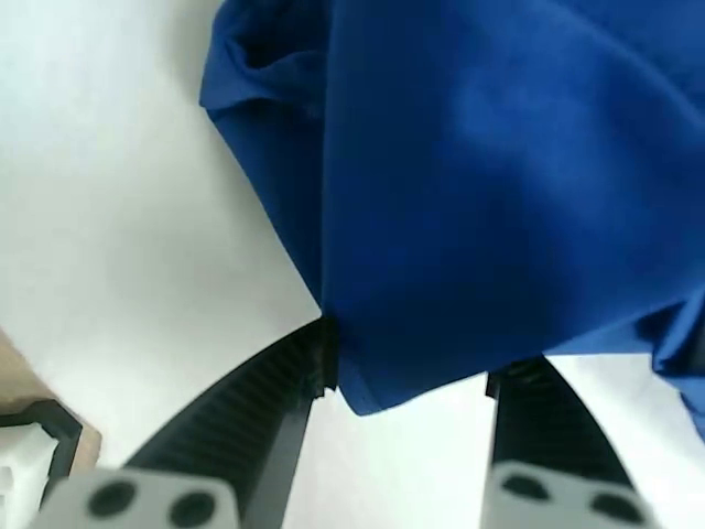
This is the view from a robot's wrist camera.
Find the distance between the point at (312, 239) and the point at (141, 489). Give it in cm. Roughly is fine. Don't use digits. Seven centimetres.
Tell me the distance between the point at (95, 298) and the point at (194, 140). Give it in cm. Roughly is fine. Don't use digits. Six centimetres.
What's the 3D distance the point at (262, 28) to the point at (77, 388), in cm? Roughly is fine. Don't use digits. Twelve centimetres.
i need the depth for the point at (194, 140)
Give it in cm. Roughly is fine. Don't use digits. Fourteen centimetres.
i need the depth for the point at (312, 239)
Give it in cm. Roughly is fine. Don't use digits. Thirteen centimetres.
